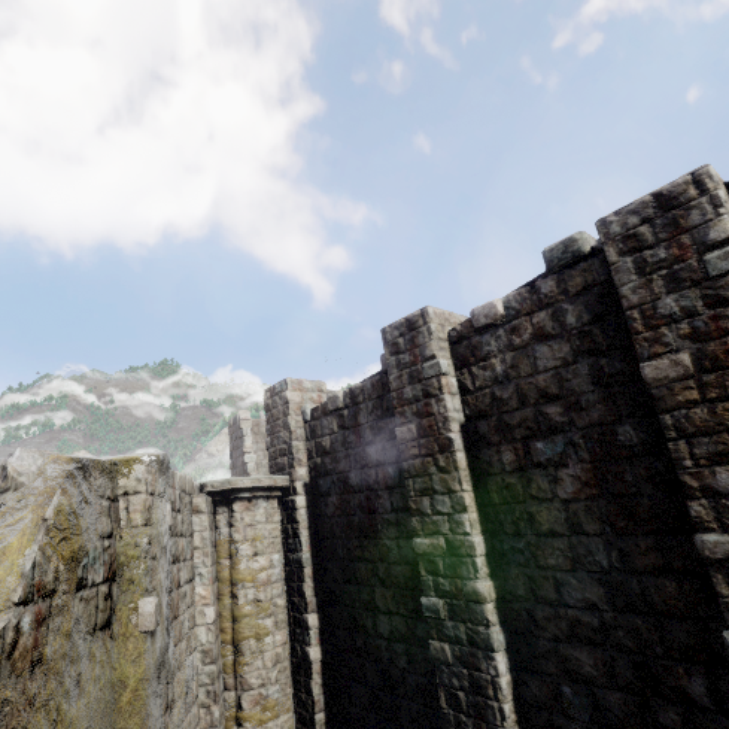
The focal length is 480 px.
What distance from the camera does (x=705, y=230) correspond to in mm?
5718

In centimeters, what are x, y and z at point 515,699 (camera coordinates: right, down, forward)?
(219, 493, 690)

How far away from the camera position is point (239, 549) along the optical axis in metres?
10.3

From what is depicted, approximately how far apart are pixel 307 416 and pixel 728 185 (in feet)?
29.7

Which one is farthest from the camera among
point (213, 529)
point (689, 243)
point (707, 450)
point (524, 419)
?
point (213, 529)

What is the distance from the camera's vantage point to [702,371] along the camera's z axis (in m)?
5.55

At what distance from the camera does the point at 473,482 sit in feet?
26.0

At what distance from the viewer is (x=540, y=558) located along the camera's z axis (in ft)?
23.1

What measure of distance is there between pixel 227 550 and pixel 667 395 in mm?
8943

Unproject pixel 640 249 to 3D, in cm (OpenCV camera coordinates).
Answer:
(340, -140, 620)

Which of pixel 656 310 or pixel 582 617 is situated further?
pixel 582 617

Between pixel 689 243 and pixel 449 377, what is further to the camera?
pixel 449 377

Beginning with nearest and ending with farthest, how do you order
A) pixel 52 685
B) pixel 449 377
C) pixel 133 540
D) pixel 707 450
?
pixel 52 685
pixel 133 540
pixel 707 450
pixel 449 377

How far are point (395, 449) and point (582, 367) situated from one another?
393cm

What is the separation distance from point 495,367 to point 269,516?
6412 millimetres

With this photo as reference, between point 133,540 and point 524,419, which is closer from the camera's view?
point 133,540

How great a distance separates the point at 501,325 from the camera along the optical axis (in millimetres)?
8032

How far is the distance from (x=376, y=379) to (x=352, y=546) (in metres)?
3.66

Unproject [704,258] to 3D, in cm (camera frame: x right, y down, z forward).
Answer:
(381, -117, 567)

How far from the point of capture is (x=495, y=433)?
7867mm

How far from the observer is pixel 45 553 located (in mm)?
3282

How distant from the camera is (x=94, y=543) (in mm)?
4292

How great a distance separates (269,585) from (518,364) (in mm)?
7224
